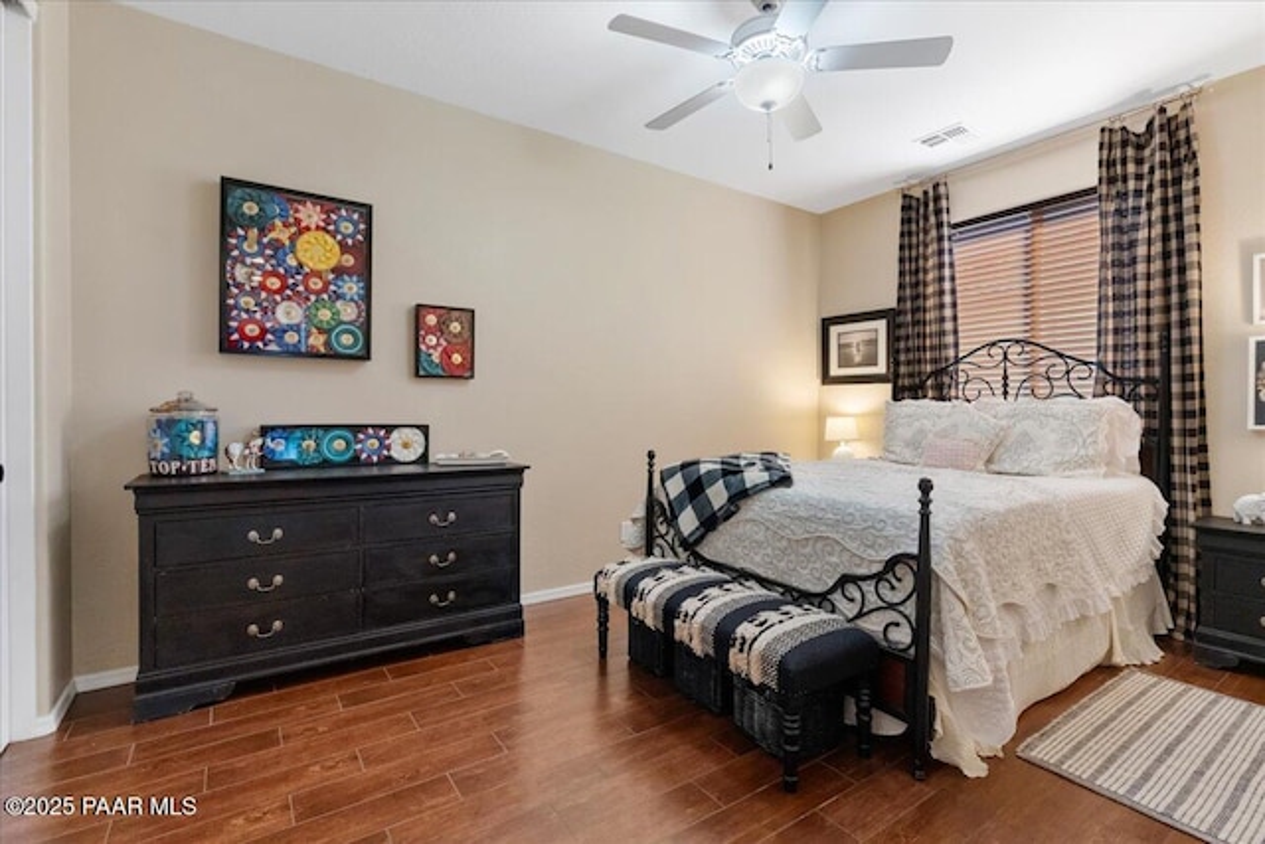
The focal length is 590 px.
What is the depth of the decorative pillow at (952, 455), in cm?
344.1
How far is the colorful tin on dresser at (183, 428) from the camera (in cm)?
254.3
